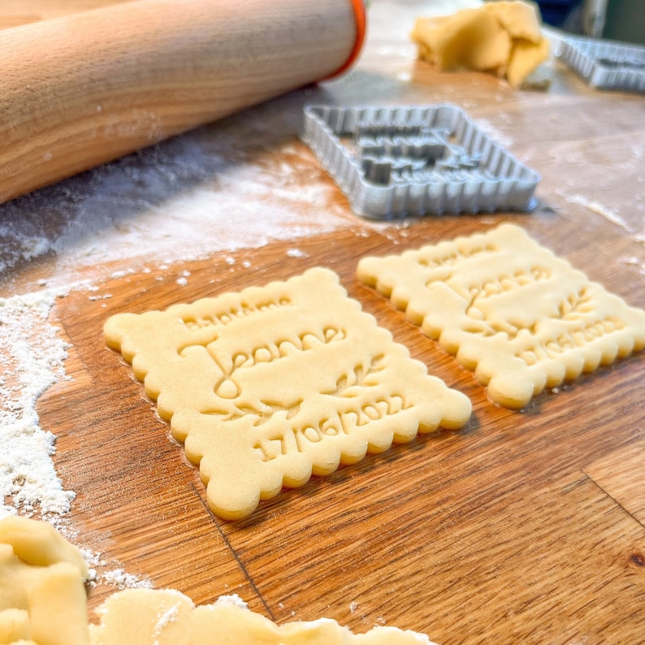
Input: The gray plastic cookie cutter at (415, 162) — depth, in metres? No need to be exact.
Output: 0.38 metres.
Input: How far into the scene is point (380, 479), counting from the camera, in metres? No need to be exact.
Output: 0.27 metres.
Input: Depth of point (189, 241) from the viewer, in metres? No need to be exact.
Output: 0.34 metres.
